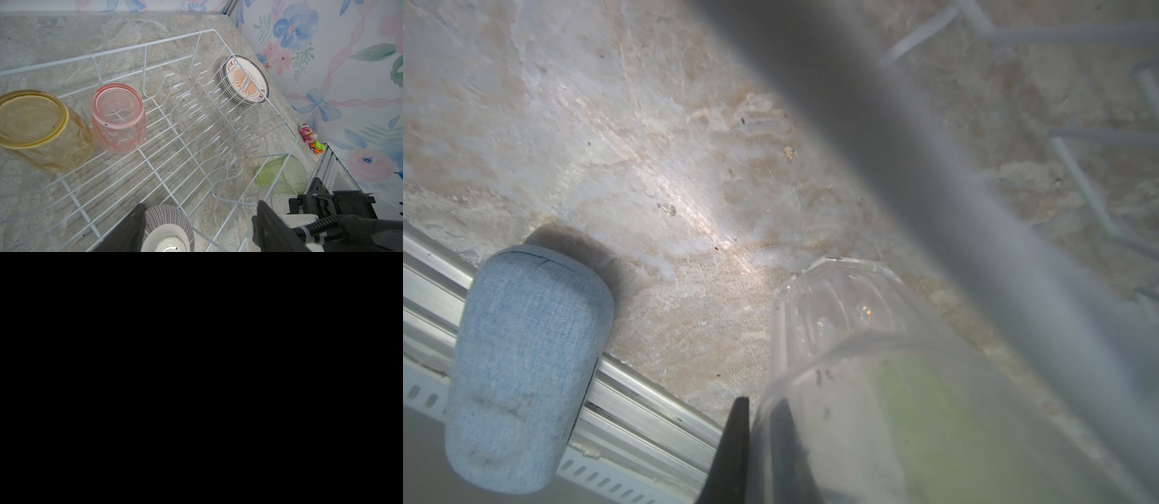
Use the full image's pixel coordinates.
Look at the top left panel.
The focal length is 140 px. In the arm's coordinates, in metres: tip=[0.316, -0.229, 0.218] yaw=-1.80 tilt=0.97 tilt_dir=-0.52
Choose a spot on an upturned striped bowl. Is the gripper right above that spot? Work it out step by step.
Upturned striped bowl: pixel (168, 224)
Going straight down, the gripper lands at: (160, 206)
Gap right in the image ~ 0.010 m
Gap up in the image ~ -0.021 m
Image right, in the arm's axes = (cos(yaw), sin(yaw)) = (cos(-1.80), sin(-1.80)) = (-0.227, -0.974)
Image up, in the arm's axes = (-sin(yaw), cos(yaw)) = (0.974, -0.227)
Move = gap right * image right + gap up * image up = 0.010 * (-0.227, -0.974) + (-0.021) * (0.974, -0.227) = (-0.023, -0.005) m
Goal = tip + move = (0.316, -0.229) + (-0.023, -0.005) = (0.293, -0.234) m
Distance to move = sqrt((-0.023)**2 + (-0.005)**2) = 0.024 m
Lined up (within 0.02 m)? 0.024 >= 0.02, so no
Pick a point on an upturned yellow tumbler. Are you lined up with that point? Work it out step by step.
Upturned yellow tumbler: pixel (32, 128)
Going straight down, the gripper lands at: (160, 206)
Gap right in the image ~ -0.147 m
Gap up in the image ~ 0.072 m
Image right, in the arm's axes = (cos(yaw), sin(yaw)) = (cos(-1.80), sin(-1.80)) = (-0.227, -0.974)
Image up, in the arm's axes = (-sin(yaw), cos(yaw)) = (0.974, -0.227)
Move = gap right * image right + gap up * image up = -0.147 * (-0.227, -0.974) + 0.072 * (0.974, -0.227) = (0.103, 0.127) m
Goal = tip + move = (0.316, -0.229) + (0.103, 0.127) = (0.419, -0.102) m
Distance to move = sqrt(0.103**2 + 0.127**2) = 0.164 m
Lined up (within 0.02 m)? 0.164 >= 0.02, so no
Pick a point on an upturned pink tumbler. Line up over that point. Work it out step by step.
Upturned pink tumbler: pixel (119, 117)
Going straight down, the gripper lands at: (160, 206)
Gap right in the image ~ -0.074 m
Gap up in the image ~ 0.100 m
Image right, in the arm's axes = (cos(yaw), sin(yaw)) = (cos(-1.80), sin(-1.80)) = (-0.227, -0.974)
Image up, in the arm's axes = (-sin(yaw), cos(yaw)) = (0.974, -0.227)
Move = gap right * image right + gap up * image up = -0.074 * (-0.227, -0.974) + 0.100 * (0.974, -0.227) = (0.114, 0.049) m
Goal = tip + move = (0.316, -0.229) + (0.114, 0.049) = (0.430, -0.180) m
Distance to move = sqrt(0.114**2 + 0.049**2) = 0.124 m
Already lined up (within 0.02 m)? 0.124 >= 0.02, so no
